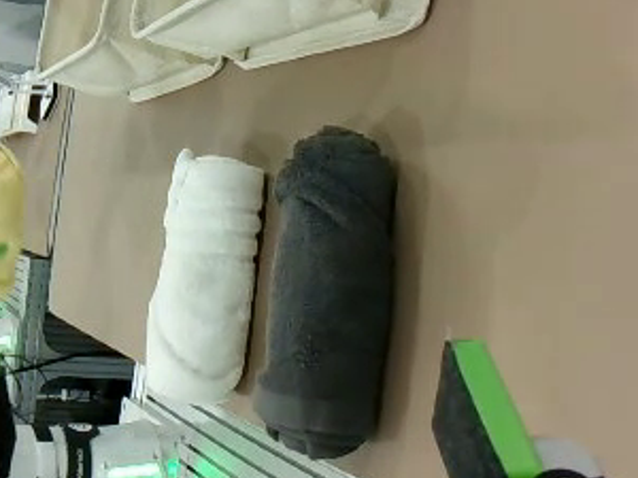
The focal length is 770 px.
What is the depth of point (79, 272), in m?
1.125
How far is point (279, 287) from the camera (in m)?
0.497
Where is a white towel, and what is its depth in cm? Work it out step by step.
Location: (211, 272)
Edges: (185, 402), (224, 157)
Apparent size = √((224 - 185)² + (402 - 157)²) = 248 px
Physical size ≈ 20.9 cm
Distance from the camera = focal length · physical size / apparent size = 770 · 20.9 / 248 = 64.9 cm
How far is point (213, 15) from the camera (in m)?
0.569
